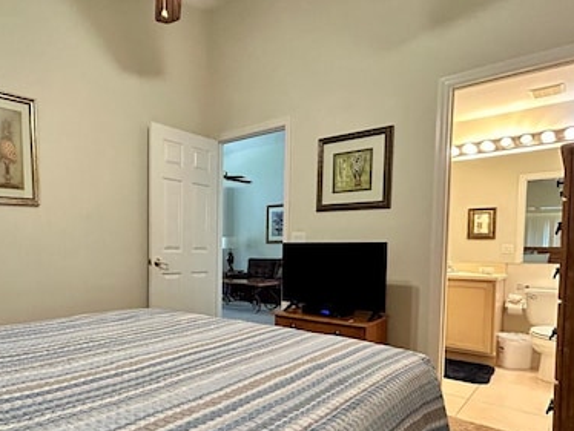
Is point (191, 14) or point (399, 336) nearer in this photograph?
point (399, 336)

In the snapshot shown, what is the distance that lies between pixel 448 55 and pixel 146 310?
245 cm

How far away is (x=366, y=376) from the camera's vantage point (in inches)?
43.1

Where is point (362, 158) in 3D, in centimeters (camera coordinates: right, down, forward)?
(50, -38, 309)

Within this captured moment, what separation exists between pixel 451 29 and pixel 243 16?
5.94 feet

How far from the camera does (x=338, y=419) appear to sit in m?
0.83

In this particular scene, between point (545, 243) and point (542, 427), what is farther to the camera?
point (545, 243)

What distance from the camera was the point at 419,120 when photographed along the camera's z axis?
2.92 metres

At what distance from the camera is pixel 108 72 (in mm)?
3094

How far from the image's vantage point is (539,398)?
10.3ft

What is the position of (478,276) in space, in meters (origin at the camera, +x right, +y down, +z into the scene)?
(1.69, 0.61, 3.96)

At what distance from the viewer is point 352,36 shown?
3.21 metres

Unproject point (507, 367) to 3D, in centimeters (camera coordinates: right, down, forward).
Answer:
(193, 141, 383)

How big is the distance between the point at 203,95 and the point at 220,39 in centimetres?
53

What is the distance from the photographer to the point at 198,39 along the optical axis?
3.91 metres

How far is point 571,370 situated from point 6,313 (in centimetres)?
297

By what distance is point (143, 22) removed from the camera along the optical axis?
3388 millimetres

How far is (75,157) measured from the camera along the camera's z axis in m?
2.83

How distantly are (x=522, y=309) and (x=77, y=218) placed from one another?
13.4 ft

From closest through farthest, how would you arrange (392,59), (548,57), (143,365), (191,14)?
(143,365) < (548,57) < (392,59) < (191,14)

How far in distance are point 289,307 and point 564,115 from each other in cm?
291

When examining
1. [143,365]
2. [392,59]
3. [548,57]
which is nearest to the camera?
[143,365]

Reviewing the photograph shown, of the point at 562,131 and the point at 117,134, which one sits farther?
the point at 562,131
